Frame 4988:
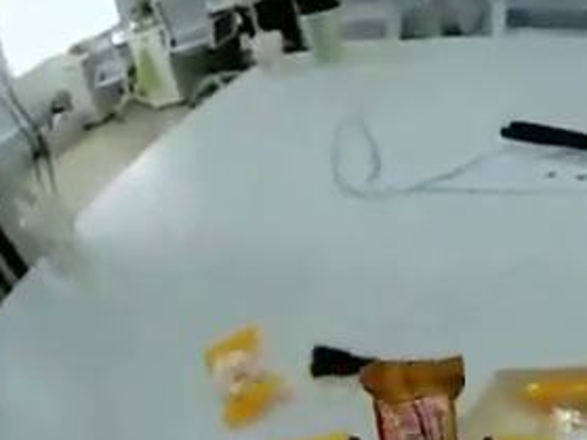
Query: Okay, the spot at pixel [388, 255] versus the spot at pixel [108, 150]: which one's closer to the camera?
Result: spot at pixel [388, 255]
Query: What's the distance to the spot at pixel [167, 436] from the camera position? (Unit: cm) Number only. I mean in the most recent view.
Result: 31
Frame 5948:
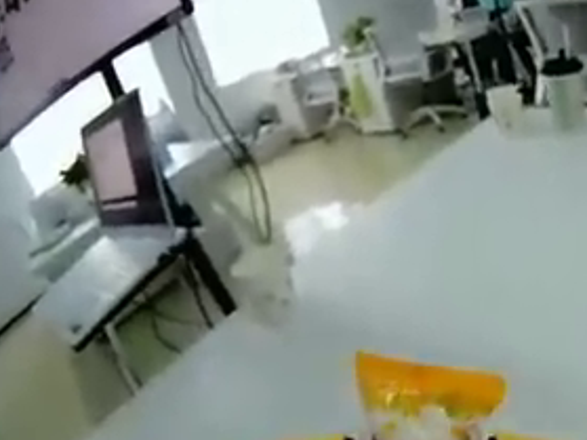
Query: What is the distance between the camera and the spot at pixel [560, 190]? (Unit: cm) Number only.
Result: 58
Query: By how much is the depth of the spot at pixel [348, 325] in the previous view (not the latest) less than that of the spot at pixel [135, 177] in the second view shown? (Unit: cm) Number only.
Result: 41
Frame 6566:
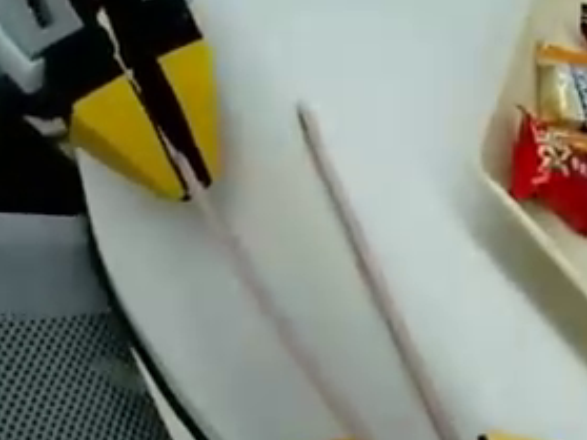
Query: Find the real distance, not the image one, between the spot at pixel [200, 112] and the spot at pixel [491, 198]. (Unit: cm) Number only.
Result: 11
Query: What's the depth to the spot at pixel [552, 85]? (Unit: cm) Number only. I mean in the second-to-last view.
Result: 69
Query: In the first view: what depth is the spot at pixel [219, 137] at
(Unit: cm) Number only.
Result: 75
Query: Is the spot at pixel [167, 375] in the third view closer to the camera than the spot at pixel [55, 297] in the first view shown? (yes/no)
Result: yes
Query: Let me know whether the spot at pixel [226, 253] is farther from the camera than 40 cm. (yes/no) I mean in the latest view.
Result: no
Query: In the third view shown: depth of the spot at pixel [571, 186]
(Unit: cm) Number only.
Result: 11
